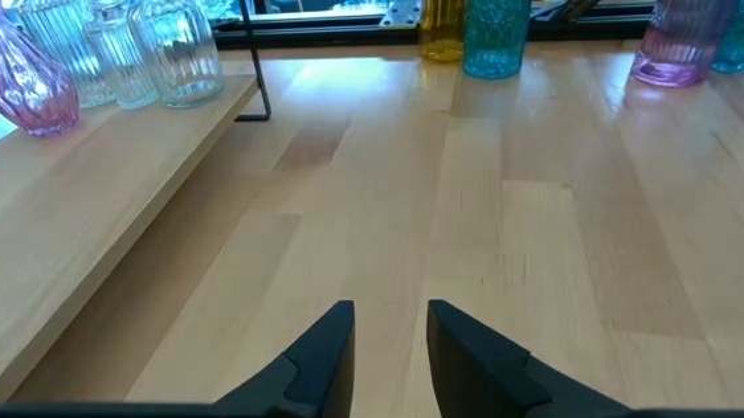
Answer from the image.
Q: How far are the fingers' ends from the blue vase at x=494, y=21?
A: about 16.5 inches
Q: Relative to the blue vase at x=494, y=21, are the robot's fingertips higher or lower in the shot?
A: lower
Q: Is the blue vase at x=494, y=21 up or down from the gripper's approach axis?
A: up
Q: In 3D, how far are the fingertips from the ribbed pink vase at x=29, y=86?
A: about 14.4 inches
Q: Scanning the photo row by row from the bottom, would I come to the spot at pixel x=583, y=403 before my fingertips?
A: yes
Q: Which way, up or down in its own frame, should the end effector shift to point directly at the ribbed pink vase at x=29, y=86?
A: up
